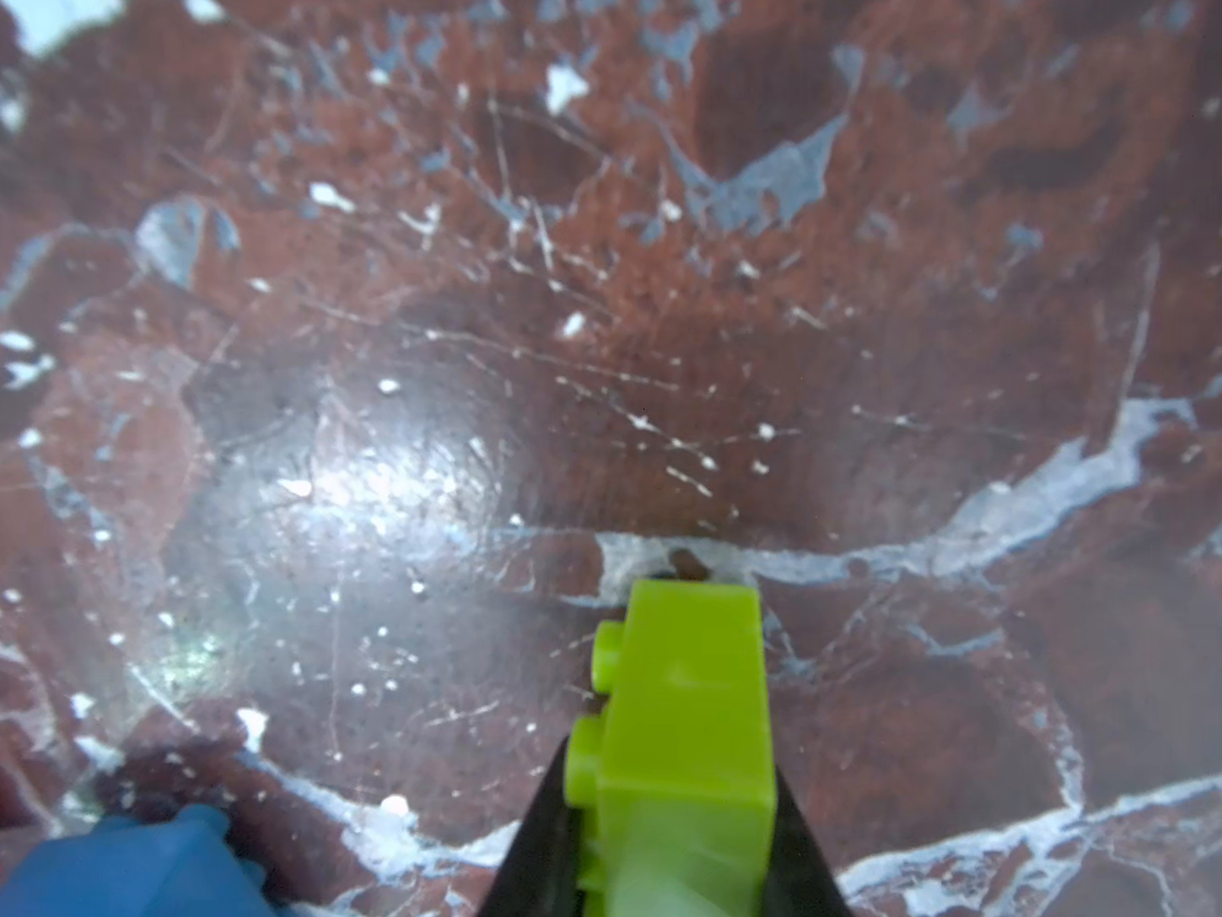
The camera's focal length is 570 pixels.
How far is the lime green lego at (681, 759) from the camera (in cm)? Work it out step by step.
Actual size ≈ 2.6 cm
Opposite edges: (566, 759), (772, 759)
Size in the image = 772 - 566 = 206 px
Depth = focal length · actual size / size in the image = 570 · 2.6 / 206 = 7.2 cm
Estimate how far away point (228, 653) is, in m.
0.093
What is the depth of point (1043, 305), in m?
0.075
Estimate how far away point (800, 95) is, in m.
0.064
